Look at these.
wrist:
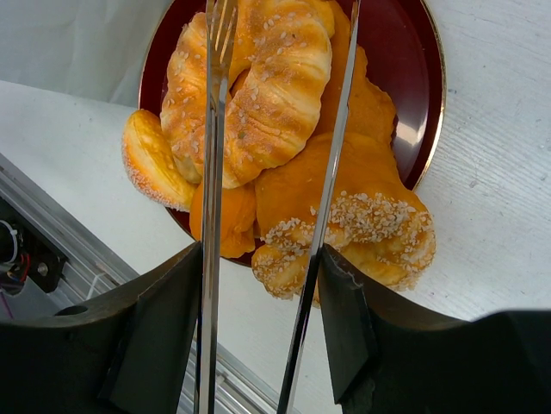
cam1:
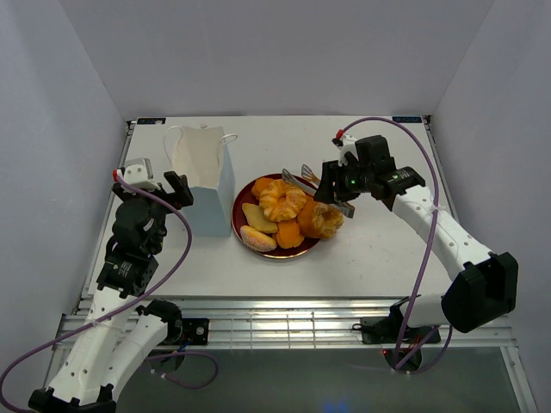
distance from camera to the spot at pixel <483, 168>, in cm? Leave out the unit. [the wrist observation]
27.0

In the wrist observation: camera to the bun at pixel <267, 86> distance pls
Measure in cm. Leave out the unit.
20.9

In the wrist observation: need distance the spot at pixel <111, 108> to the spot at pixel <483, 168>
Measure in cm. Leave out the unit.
41.2

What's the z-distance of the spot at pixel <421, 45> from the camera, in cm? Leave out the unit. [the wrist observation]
27.0

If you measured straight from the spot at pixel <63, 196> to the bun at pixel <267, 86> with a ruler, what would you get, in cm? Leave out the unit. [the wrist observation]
39.5

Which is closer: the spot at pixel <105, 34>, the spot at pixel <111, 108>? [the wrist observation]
spot at pixel <105, 34>

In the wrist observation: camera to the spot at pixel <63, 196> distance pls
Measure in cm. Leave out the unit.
46.8

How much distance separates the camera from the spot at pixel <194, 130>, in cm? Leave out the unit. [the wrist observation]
24.6

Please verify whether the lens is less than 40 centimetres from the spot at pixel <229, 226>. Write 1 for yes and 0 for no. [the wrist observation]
1

